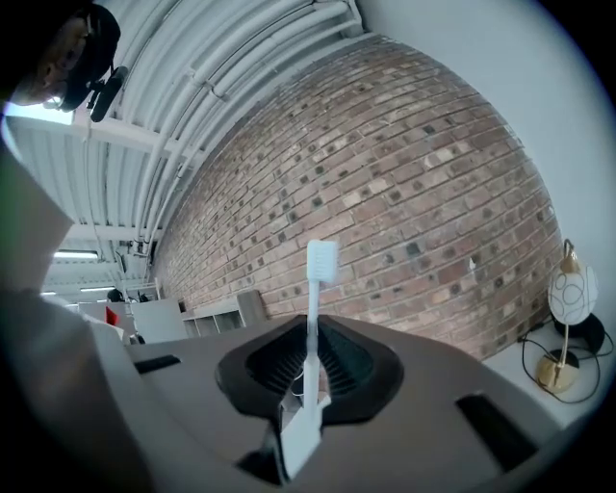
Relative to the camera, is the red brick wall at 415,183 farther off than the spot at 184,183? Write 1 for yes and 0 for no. 0
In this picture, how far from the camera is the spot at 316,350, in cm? The camera is 10.1 cm from the spot at 316,350.
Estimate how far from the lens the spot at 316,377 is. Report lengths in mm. The depth is 100 mm.
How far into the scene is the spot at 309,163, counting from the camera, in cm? About 57.3 cm from the camera.
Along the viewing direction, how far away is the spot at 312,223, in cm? Approximately 56.2 cm.
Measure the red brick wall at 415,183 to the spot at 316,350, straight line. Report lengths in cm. Close to 53.8 cm.
